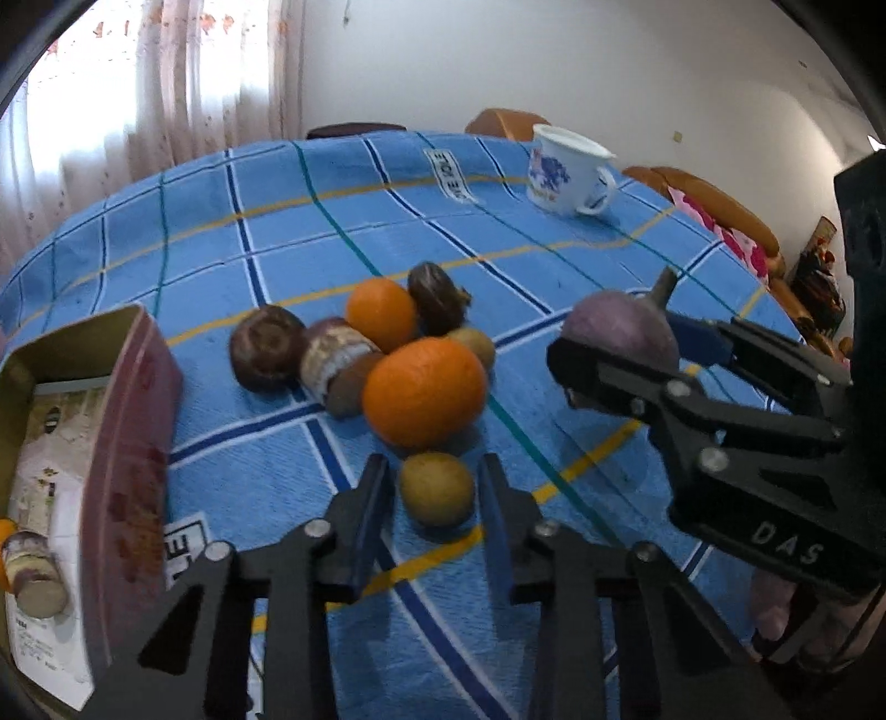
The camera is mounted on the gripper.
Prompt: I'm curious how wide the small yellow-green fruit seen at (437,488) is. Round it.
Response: Roughly 1in.

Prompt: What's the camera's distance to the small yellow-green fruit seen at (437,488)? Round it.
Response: It's roughly 4in from the lens.

